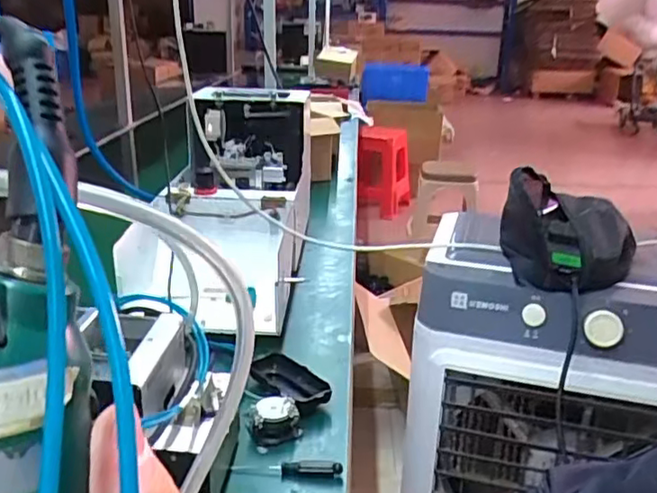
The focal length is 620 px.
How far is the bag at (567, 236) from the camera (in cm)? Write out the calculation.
Edges: (499, 237), (635, 238)
Real span ≈ 17.2 cm
Span in the image = √((635 - 499)² + (238 - 237)²) = 136 px
Distance from the camera = focal length × real span / span in the image = 620 × 17.2 / 136 = 78.4 cm
